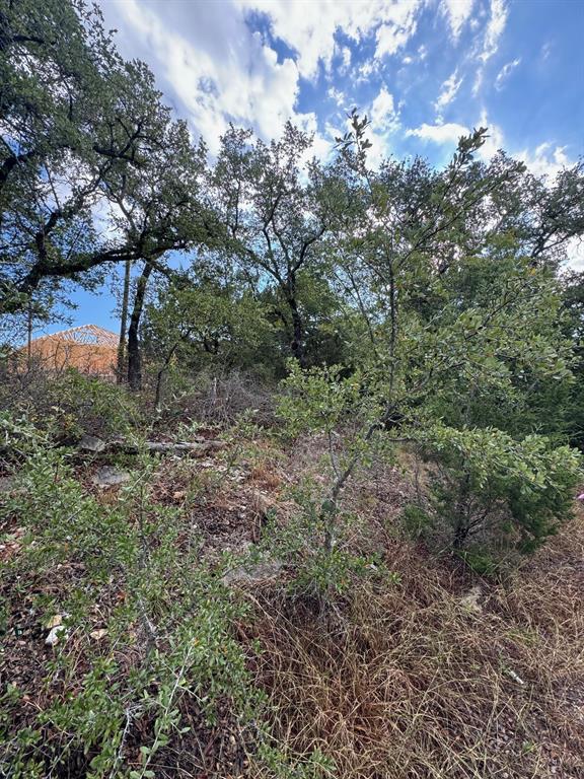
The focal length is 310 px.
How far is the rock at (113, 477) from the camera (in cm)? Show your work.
Edge pixels: (92, 476), (130, 479)
Real size ≈ 34.4 cm
Apparent size = sqrt((130 - 92)^2 + (479 - 476)^2) = 38 px
Distance = focal length * real size / apparent size = 310 * 34.4 / 38 = 280.6 cm
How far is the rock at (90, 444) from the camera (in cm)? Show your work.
Edge pixels: (79, 443), (106, 446)
Real size ≈ 27.7 cm
Apparent size = sqrt((106 - 79)^2 + (446 - 443)^2) = 27 px
Distance = focal length * real size / apparent size = 310 * 27.7 / 27 = 318.0 cm
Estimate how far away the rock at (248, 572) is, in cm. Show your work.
Edge pixels: (221, 580), (282, 565)
Real size ≈ 39.0 cm
Apparent size = sqrt((282 - 221)^2 + (580 - 565)^2) = 63 px
Distance = focal length * real size / apparent size = 310 * 39.0 / 63 = 191.9 cm
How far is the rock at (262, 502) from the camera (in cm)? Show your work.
Edge pixels: (261, 491), (261, 516)
Real size ≈ 21.5 cm
Apparent size = 516 - 491 = 25 px
Distance = focal length * real size / apparent size = 310 * 21.5 / 25 = 266.6 cm
